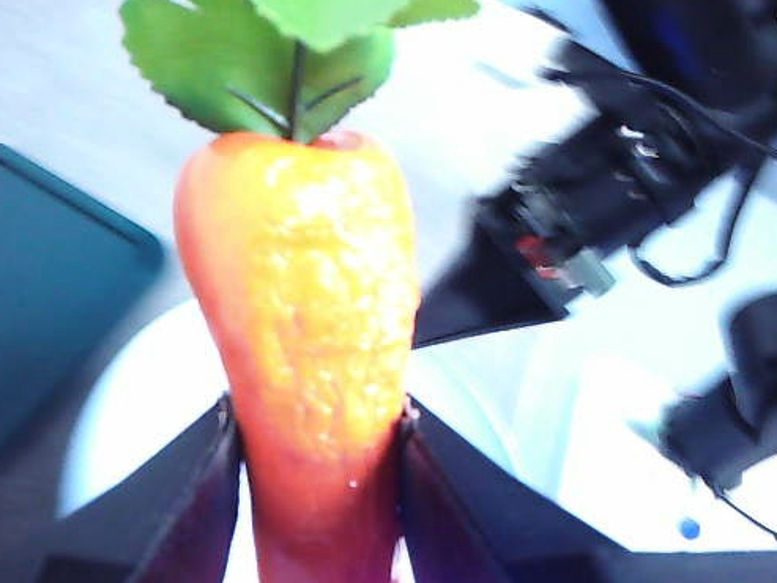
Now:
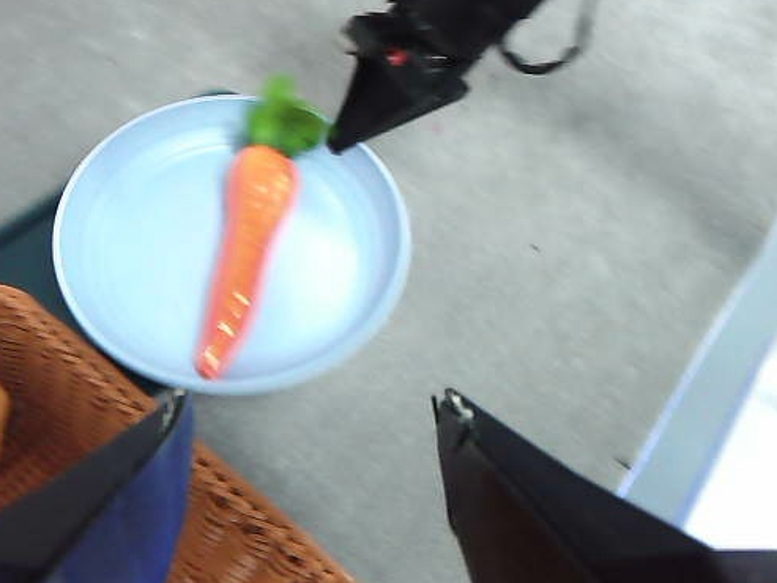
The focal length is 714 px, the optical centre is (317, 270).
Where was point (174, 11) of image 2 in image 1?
out of view
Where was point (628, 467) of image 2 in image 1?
hidden
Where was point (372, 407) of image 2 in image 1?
hidden
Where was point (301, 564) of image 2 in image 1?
out of view
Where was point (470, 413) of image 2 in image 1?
on the gripper
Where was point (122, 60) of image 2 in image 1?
out of view
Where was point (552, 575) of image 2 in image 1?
on the gripper
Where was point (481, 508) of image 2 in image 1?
on the gripper
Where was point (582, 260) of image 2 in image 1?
hidden
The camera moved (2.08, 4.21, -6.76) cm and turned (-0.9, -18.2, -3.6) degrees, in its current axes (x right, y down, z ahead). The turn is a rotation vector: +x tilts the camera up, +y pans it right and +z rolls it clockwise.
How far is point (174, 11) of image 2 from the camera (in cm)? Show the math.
Same point in image 1: out of view, so can't triangulate
Estimated depth ≈ 65.3 cm
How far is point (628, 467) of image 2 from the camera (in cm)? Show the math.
Same point in image 1: hidden, so can't triangulate
Estimated depth ≈ 43.7 cm
